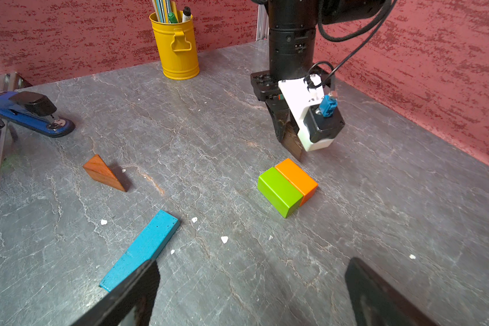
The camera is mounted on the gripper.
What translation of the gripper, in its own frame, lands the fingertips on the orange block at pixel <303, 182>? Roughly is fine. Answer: The TCP reaches the orange block at pixel <303, 182> after a tool-frame translation of 7 centimetres right, 6 centimetres down and 17 centimetres forward.
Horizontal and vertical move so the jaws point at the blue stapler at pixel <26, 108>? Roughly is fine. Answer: 36 centimetres left and 2 centimetres up should do it.
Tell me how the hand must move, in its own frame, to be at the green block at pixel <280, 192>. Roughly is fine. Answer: Using the gripper's own axes, the move from the fingertips to the green block at pixel <280, 192> is 4 centimetres right, 6 centimetres down and 16 centimetres forward.
